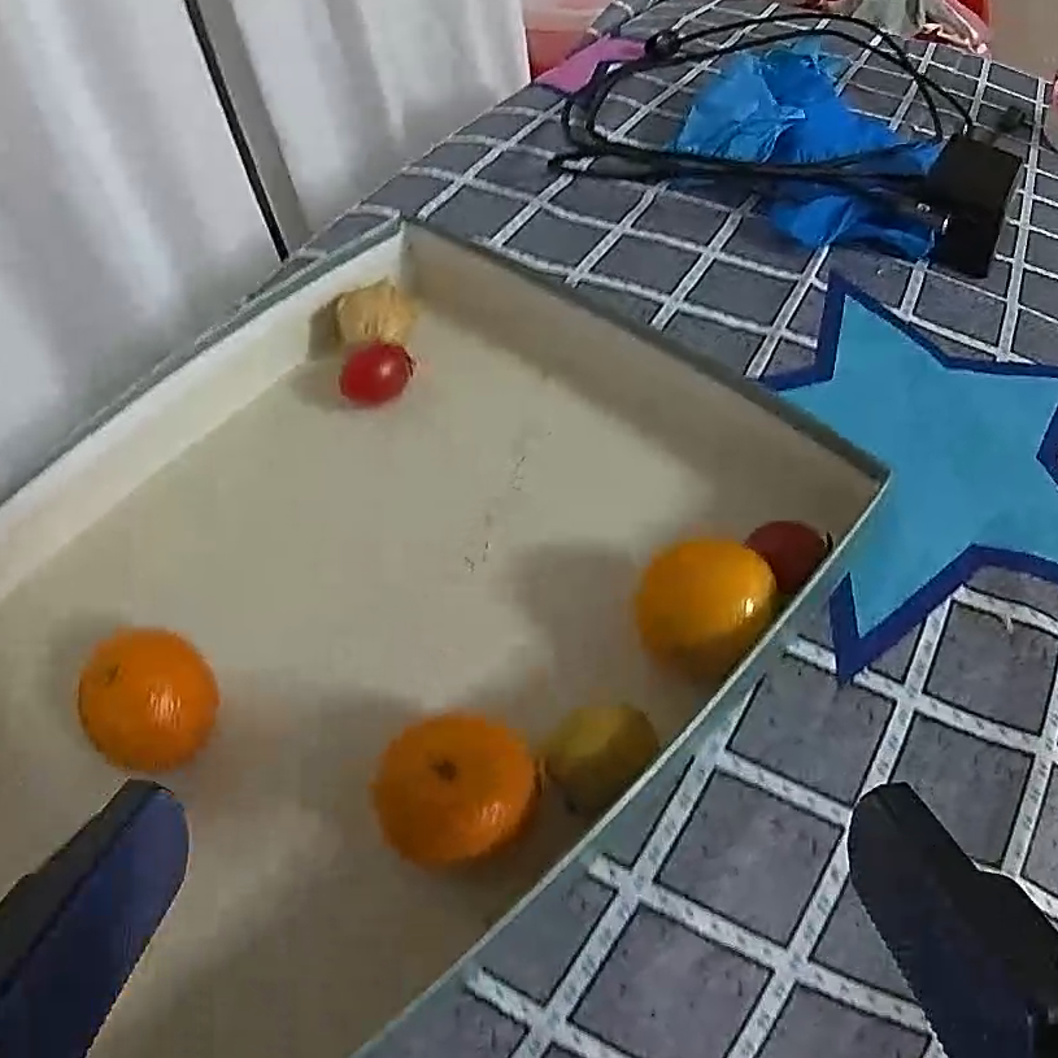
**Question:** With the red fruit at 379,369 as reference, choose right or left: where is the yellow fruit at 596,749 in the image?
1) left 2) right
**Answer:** 2

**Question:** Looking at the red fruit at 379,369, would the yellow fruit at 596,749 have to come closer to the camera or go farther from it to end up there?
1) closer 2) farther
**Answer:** 2

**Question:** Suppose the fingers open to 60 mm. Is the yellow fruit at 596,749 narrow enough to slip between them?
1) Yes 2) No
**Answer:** 1

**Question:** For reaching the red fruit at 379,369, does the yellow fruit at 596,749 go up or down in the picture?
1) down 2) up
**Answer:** 2

